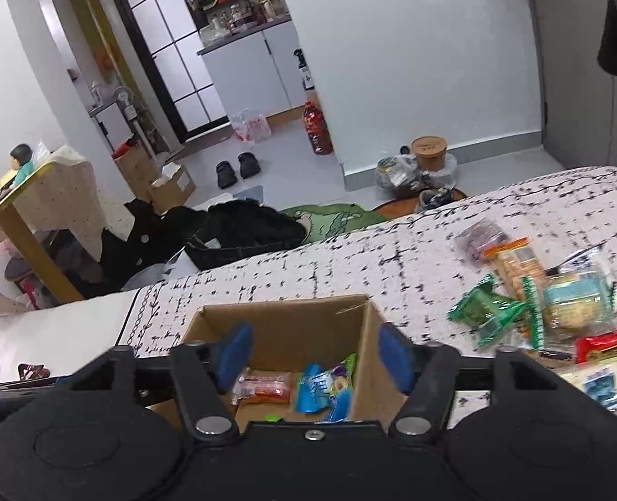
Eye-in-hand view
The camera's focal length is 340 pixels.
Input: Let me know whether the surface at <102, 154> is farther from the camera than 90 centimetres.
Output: yes
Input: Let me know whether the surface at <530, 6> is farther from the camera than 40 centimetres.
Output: yes
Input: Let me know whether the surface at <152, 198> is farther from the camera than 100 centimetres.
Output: yes
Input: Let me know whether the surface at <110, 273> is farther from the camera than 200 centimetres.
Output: no
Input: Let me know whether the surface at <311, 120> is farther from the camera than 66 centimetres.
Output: yes
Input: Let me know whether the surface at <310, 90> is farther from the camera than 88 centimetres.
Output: yes
